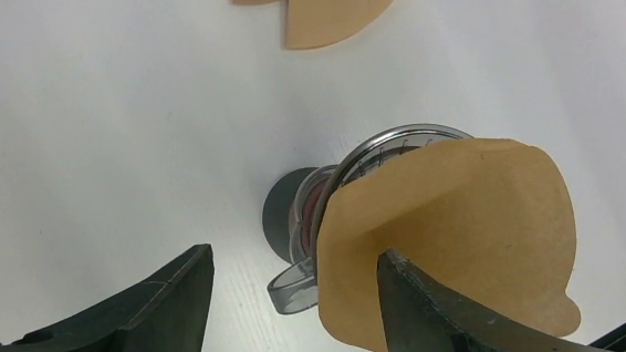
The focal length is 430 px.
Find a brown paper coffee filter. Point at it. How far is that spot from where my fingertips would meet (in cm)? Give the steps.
Where the fingertips would meet: pixel (292, 260), depth ≈ 14.9 cm
Brown paper coffee filter: pixel (477, 209), depth ≈ 16.4 cm
Forward = object depth − fingertip depth = 16.4 − 14.9 = 1.5 cm
Right of the fingertips ≈ 7.1 cm
Down from the fingertips ≈ -1.7 cm
Straight-line distance = √(forward² + right² + down²) = √(1.5² + 7.1² + (-1.7)²) = 7.5 cm
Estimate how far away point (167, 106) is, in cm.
36.8
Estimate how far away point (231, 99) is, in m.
0.378
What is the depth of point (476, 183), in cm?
16.3
